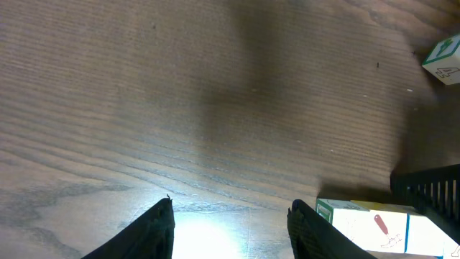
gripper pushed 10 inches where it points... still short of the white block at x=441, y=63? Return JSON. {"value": false}
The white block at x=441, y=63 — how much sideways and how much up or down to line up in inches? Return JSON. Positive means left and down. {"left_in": -7.1, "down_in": -1.4}
